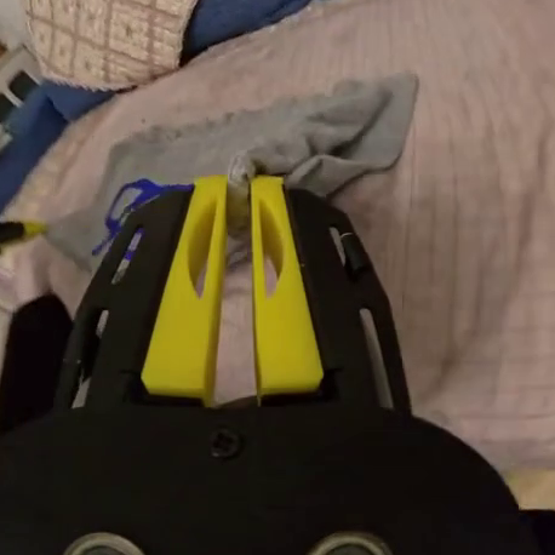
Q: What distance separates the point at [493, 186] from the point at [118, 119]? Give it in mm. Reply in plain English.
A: The straight-line distance between the point at [493, 186] and the point at [118, 119] is 870 millimeters.
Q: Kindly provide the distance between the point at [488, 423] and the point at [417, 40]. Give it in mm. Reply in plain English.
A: The vector from the point at [488, 423] to the point at [417, 40] has a length of 433 millimeters.
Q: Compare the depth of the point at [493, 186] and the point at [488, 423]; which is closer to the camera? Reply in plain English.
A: Between the point at [493, 186] and the point at [488, 423], the one closer to the camera is the point at [488, 423].
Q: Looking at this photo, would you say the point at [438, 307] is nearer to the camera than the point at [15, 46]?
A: Yes
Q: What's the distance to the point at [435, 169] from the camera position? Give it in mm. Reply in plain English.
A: The distance between the lens and the point at [435, 169] is 276 millimeters.
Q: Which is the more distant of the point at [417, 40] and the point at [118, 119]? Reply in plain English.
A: Depth comparison of the point at [417, 40] and the point at [118, 119]: the farther is the point at [118, 119].
